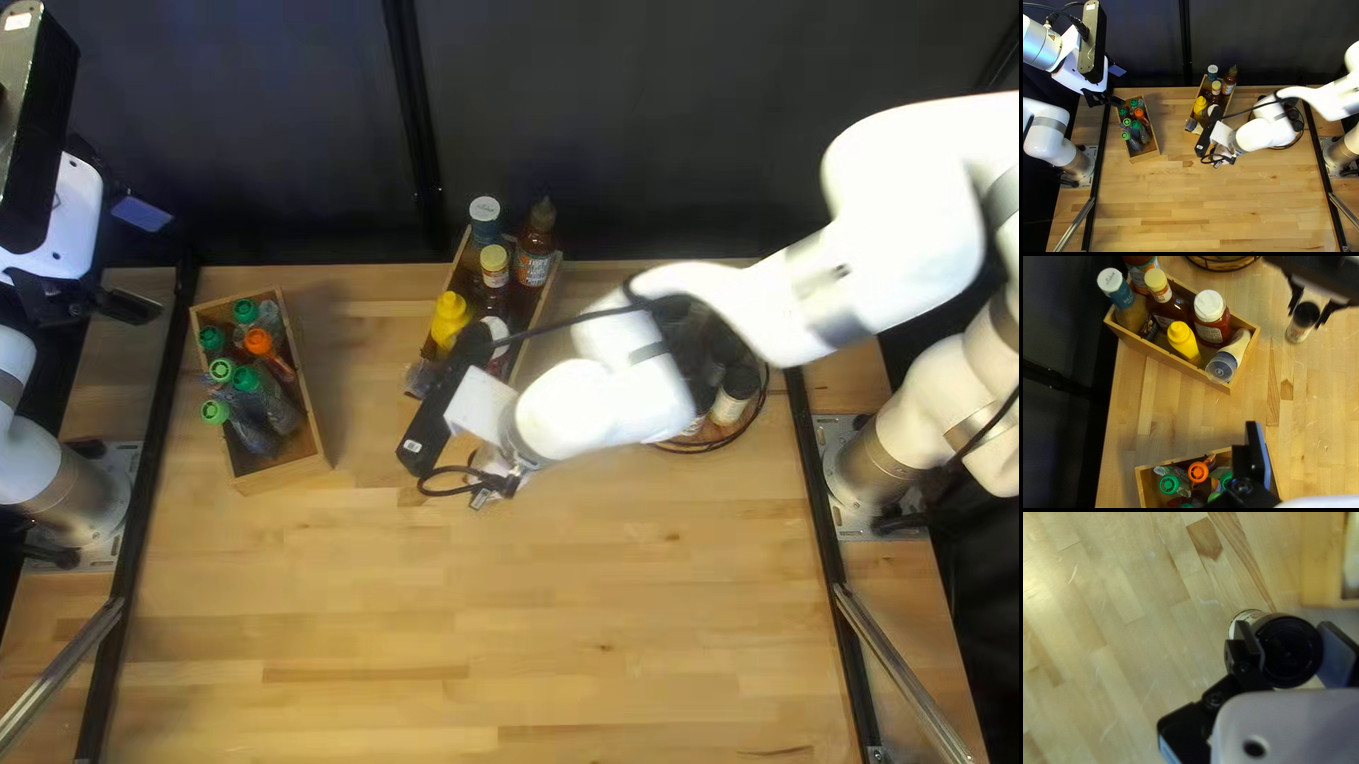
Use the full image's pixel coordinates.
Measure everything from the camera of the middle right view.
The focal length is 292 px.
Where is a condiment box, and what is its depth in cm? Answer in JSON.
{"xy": [1149, 350], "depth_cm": 60.8}
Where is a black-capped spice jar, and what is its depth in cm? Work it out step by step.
Pixel: (1300, 331)
Endpoints: (1292, 318), (1313, 327)
Size in pixels = sqrt((1313 - 1292)^2 + (327 - 318)^2) = 23 px
Actual size: about 4.2 cm
Distance from the camera = focal length * actual size / size in pixels = 292 * 4.2 / 23 = 53.3 cm
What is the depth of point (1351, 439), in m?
0.619
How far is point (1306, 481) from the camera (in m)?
0.610
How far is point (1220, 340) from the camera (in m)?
0.611
